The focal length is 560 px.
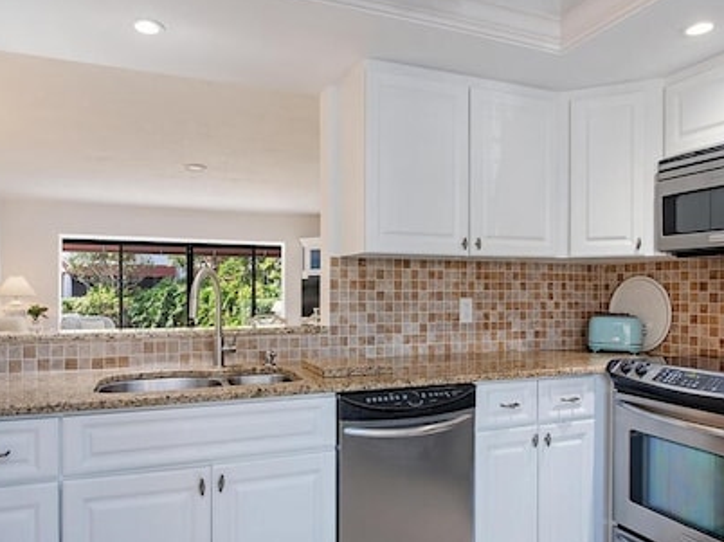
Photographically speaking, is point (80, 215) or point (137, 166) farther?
point (80, 215)

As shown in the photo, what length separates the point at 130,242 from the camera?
794cm

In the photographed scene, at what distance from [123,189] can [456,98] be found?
520cm

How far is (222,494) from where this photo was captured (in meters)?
1.72

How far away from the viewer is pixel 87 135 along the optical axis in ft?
14.0

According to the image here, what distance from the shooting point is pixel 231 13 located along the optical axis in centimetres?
192

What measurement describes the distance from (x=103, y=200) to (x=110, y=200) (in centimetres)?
10

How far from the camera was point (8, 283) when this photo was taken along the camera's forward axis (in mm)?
6205

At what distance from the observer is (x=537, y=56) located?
7.55ft

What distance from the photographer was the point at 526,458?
2.20 metres

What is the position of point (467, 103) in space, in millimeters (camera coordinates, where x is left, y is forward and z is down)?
(-460, 2476, -729)

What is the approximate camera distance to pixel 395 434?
1.95 metres

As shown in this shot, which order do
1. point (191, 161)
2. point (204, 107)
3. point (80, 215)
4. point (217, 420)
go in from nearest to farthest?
point (217, 420), point (204, 107), point (191, 161), point (80, 215)

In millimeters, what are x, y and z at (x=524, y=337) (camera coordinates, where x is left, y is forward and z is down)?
(-872, 2982, 362)

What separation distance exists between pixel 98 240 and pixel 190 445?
22.7ft

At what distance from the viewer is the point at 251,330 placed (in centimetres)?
242

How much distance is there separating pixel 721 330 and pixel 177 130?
364 cm

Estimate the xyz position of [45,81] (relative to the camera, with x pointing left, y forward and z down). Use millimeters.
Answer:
(1783, 3141, -1060)

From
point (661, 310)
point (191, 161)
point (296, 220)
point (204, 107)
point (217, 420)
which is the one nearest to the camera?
point (217, 420)

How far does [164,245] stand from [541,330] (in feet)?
21.2

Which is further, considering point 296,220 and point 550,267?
point 296,220

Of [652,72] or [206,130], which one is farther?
[206,130]

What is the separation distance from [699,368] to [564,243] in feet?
2.59
